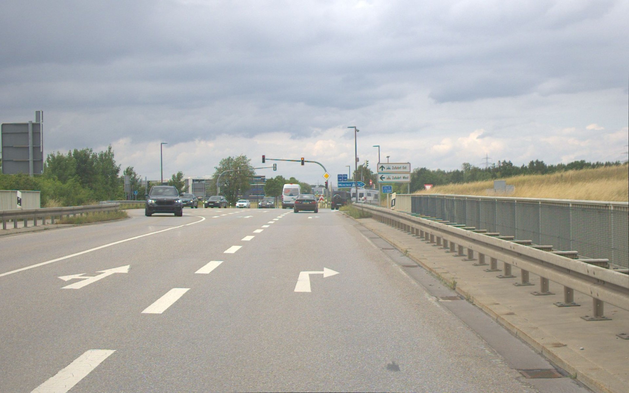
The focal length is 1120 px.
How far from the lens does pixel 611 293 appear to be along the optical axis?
10033 millimetres

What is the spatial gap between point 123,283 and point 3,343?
701 cm

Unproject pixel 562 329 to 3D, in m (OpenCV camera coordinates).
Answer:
(2.54, 1.38, 11.39)

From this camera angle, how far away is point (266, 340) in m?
11.2

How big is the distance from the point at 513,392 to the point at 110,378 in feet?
10.4

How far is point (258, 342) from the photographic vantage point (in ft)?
36.3

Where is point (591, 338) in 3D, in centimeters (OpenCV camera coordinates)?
(265, 138, 1066)

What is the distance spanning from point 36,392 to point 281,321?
4823mm

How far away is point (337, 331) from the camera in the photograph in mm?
11970

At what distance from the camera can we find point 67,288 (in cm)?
1684

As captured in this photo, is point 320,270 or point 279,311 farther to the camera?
point 320,270

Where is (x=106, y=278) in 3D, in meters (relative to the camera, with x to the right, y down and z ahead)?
(-3.43, 1.43, 18.71)

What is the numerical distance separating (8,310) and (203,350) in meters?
4.22

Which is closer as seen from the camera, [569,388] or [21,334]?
[569,388]

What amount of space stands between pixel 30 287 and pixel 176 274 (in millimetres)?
3138

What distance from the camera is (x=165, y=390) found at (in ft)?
27.7

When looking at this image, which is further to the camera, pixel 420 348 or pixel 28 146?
pixel 28 146

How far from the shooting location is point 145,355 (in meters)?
10.1

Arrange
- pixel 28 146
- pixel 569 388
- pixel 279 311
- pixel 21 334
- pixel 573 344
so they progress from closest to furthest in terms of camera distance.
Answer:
pixel 569 388 → pixel 573 344 → pixel 21 334 → pixel 279 311 → pixel 28 146

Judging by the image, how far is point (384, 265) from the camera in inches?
886

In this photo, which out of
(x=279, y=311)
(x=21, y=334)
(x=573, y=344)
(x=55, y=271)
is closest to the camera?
(x=573, y=344)

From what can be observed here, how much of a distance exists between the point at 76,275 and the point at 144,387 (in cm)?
1116

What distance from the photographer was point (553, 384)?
8.76 metres
